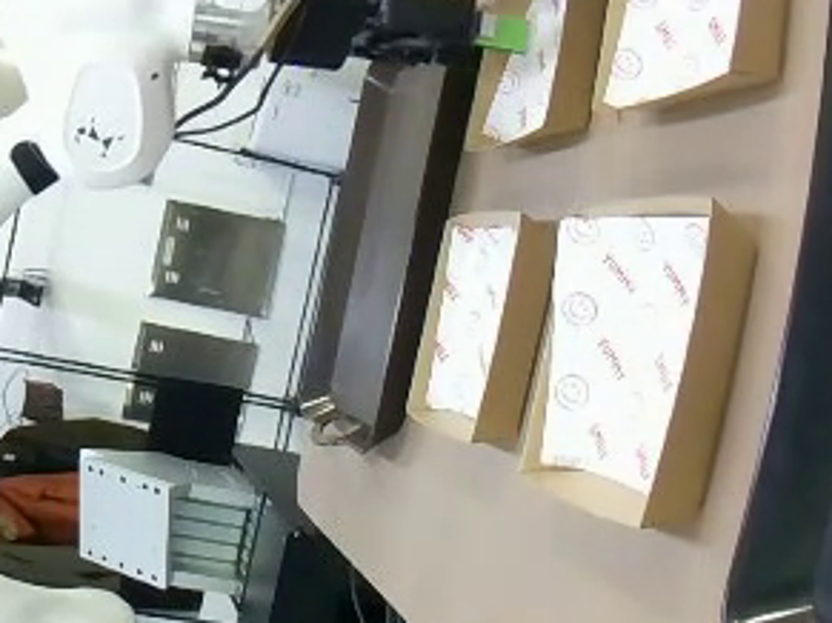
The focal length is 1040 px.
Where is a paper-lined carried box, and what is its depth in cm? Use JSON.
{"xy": [476, 370], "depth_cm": 65.2}
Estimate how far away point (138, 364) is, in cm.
462.9
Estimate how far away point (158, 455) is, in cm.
233.0
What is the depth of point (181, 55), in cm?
63.5
